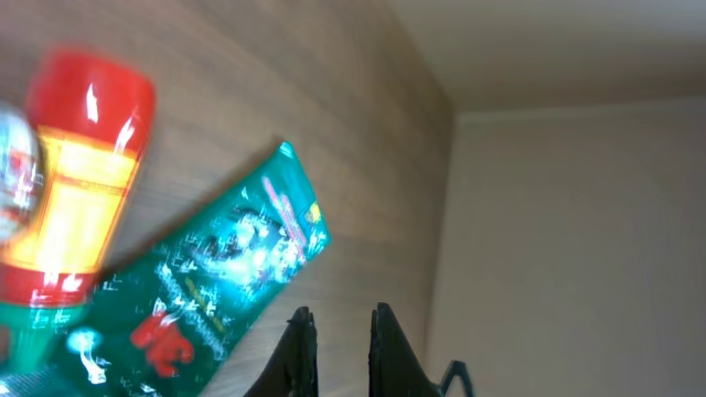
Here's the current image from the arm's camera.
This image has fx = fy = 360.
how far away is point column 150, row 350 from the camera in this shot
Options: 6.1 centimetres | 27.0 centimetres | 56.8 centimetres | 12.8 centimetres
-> 27.0 centimetres
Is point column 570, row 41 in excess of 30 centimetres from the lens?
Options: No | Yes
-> Yes
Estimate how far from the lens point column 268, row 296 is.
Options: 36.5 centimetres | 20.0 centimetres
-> 36.5 centimetres
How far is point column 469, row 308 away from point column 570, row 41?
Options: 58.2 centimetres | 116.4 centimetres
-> 58.2 centimetres
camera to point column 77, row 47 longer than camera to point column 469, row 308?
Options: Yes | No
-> No
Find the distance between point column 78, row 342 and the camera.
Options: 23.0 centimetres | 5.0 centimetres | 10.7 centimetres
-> 23.0 centimetres
